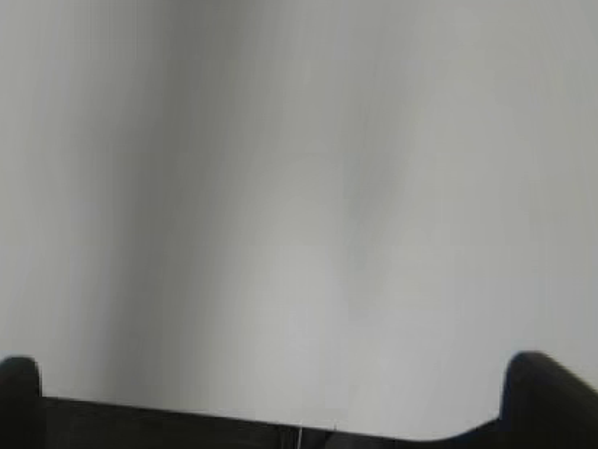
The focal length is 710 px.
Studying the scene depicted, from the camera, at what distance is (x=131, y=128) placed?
1.059 feet

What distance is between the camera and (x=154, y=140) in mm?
324

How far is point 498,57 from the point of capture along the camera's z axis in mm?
322

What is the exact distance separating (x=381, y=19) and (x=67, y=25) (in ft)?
0.466

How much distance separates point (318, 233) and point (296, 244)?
0.037ft

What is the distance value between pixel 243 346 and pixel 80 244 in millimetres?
89

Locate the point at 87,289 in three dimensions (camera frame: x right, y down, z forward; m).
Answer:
(-0.099, 0.031, 0.329)

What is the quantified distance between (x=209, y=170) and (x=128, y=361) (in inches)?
3.81

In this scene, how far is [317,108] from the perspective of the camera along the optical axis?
323 mm

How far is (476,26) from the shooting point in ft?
1.052

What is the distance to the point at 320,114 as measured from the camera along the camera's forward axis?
323 millimetres

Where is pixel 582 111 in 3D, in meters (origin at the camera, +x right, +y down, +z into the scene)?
(0.125, -0.050, 0.325)

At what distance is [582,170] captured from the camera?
0.327 meters

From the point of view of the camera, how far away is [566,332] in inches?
13.11

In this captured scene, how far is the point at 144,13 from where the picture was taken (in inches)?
12.52

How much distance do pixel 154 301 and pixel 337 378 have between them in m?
0.092

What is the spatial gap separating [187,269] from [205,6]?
12.0cm

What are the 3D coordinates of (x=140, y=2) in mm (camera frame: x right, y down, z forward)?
(-72, -101, 318)
